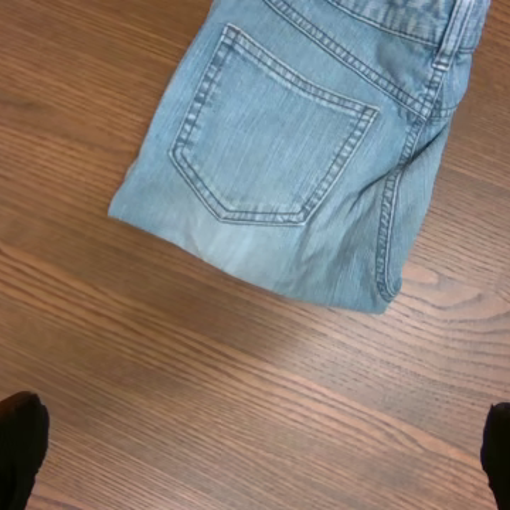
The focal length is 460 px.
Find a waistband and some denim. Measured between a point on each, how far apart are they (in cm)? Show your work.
Waistband: pixel (418, 20), depth ≈ 33.0 cm
Denim: pixel (281, 177), depth ≈ 34.3 cm
Offset across the image ≈ 14.9 cm
Depth offset = 34.3 - 33.0 = 1.3 cm
Distance = √(offset across the image² + depth offset²) = √(14.9² + 1.3²) = 15.0 cm
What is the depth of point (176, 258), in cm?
38.2
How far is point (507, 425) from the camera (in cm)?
8.7
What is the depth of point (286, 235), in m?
0.35
